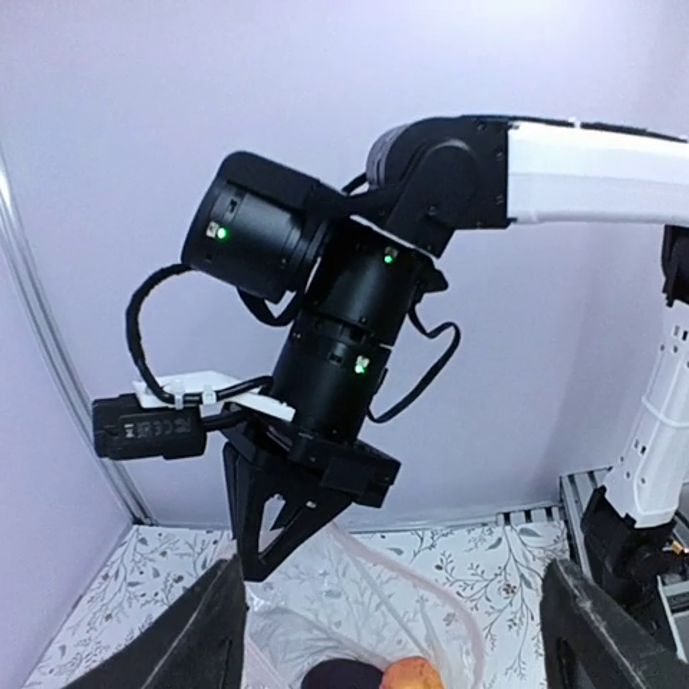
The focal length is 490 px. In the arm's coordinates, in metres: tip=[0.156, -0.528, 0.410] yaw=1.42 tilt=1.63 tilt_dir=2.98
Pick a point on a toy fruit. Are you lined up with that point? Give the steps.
Toy fruit: pixel (411, 673)
Spot straight below the gripper: below the image
Error right in the image: about -0.035 m
Error up in the image: about 0.112 m
Image right, in the arm's axes = (cos(yaw), sin(yaw)) = (cos(1.42), sin(1.42)) = (0.150, 0.989)
Image up, in the arm's axes = (-sin(yaw), cos(yaw)) = (-0.989, 0.150)
Move = error right * image right + error up * image up = -0.035 * (0.150, 0.989) + 0.112 * (-0.989, 0.150) = (-0.116, -0.018) m
Target = tip + move = (0.156, -0.528) + (-0.116, -0.018) = (0.040, -0.546) m
Length of the move = sqrt((-0.116)^2 + (-0.018)^2) = 0.117 m
Lined up (within 0.02 m)? 0.117 >= 0.02, so no
